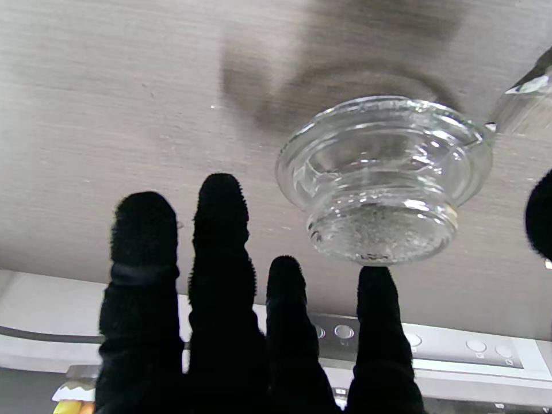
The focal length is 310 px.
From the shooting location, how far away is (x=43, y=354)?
0.43 metres

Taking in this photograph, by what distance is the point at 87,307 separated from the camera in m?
0.46

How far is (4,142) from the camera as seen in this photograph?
7.29 inches

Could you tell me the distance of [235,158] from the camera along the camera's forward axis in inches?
6.77

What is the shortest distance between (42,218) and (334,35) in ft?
0.96

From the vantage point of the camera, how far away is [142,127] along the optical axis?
159mm

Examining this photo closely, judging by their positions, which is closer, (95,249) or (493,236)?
(493,236)

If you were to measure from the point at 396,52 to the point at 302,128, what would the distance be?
5.0 cm

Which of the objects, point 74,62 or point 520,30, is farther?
point 74,62

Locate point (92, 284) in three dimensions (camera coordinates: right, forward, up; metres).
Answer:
(-0.274, 0.470, -0.116)

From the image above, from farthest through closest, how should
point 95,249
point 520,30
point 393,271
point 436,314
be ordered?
point 436,314
point 95,249
point 393,271
point 520,30

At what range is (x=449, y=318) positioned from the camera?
416mm

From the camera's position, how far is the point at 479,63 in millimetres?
110

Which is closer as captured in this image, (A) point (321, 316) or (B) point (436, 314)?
(B) point (436, 314)

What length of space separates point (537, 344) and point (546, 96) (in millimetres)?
532

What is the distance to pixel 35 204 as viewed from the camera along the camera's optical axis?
10.02 inches

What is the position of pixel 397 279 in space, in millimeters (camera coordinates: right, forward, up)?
(120, 309, -72)

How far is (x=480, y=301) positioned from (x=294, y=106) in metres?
0.33

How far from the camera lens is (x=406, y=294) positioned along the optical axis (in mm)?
346

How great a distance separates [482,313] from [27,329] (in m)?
0.61

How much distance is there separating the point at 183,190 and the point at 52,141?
0.255ft

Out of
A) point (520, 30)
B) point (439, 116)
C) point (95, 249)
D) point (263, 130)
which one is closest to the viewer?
point (520, 30)

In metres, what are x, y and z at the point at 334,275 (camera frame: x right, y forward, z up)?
(0.060, 0.320, -0.069)
